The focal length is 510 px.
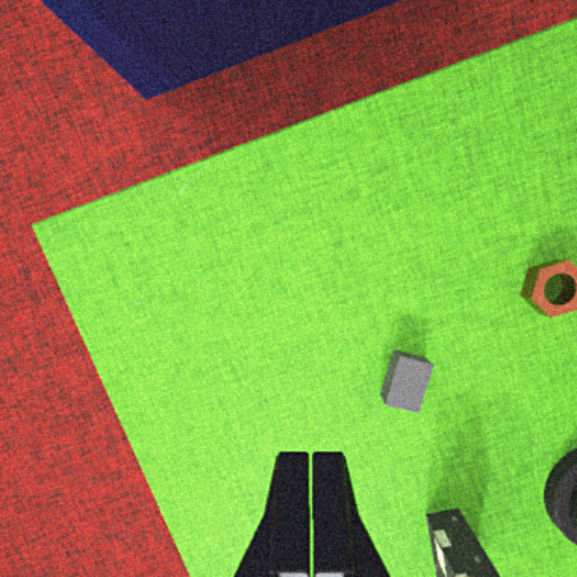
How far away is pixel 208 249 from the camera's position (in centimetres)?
40.2

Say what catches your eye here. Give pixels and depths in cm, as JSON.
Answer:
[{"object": "block", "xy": [406, 380], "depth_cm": 38.3}, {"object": "nut", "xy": [568, 288], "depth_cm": 39.2}]

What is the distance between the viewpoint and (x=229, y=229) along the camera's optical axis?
15.75 inches

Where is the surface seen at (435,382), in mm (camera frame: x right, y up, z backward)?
(120, -77, -410)

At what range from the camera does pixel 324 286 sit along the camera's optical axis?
40.3 centimetres

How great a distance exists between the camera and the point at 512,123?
15.37 inches

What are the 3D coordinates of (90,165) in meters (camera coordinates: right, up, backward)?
(-0.427, 0.261, -1.151)

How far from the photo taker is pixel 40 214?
116.1 cm

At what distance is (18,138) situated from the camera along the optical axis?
3.763ft

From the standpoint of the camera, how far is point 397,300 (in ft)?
1.324

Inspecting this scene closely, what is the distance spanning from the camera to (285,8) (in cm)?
94.8
